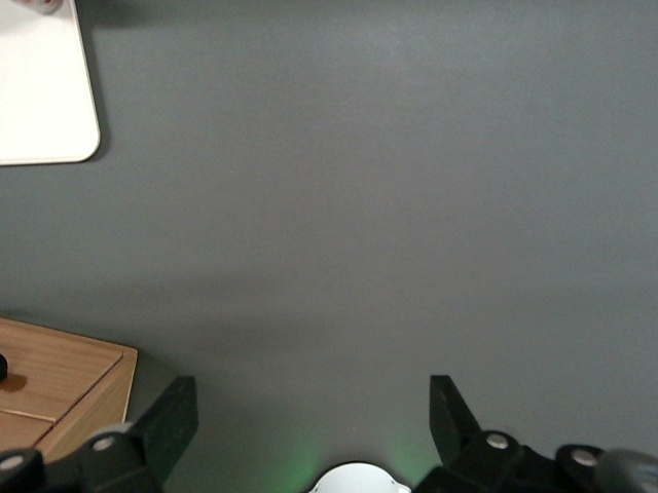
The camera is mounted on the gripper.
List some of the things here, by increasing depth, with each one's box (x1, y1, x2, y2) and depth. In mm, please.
1. wooden drawer box: [0, 318, 137, 461], 454 mm
2. white board: [0, 0, 100, 165], 472 mm

